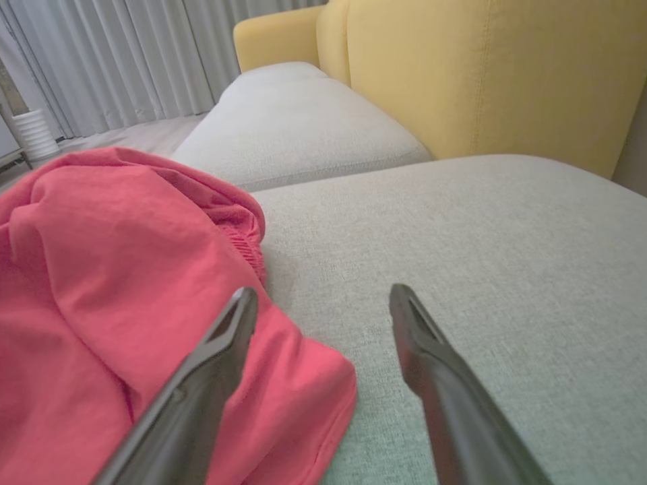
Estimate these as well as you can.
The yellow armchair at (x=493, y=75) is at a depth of 51.2 cm.
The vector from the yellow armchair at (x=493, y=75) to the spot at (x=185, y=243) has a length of 53.1 cm.
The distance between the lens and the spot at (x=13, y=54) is 289.7 cm.
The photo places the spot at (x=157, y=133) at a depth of 288.3 cm.
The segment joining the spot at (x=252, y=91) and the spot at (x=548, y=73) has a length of 108.5 cm.
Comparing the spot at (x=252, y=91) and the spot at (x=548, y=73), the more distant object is the spot at (x=252, y=91).
